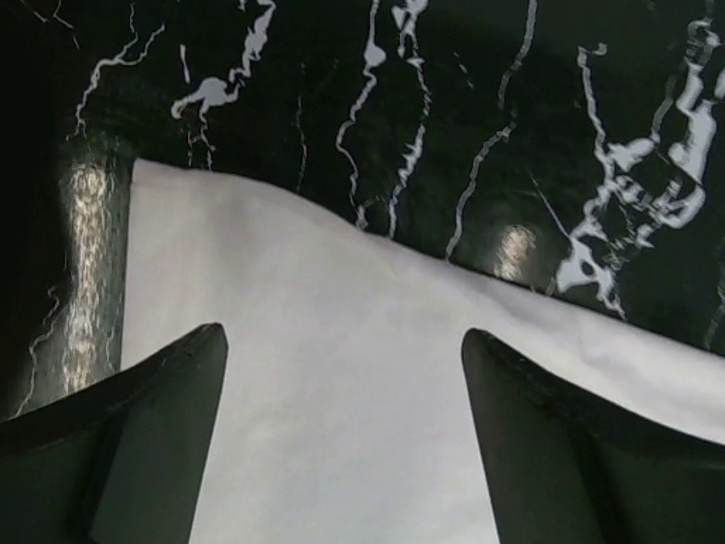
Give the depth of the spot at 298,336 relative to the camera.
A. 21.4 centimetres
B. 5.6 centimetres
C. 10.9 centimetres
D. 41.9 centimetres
A. 21.4 centimetres
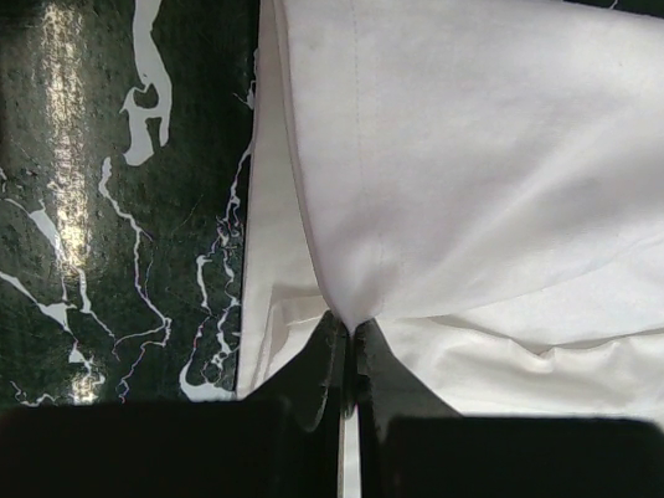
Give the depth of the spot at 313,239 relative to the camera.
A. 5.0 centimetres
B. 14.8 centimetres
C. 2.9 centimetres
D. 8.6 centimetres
B. 14.8 centimetres
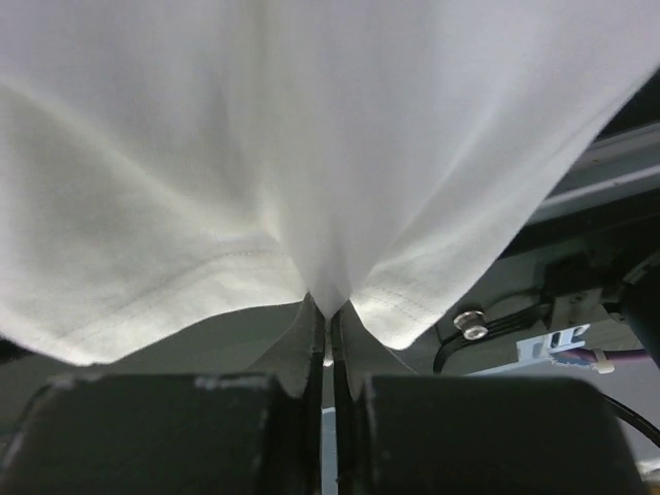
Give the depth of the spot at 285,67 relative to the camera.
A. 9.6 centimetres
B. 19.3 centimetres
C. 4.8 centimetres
A. 9.6 centimetres
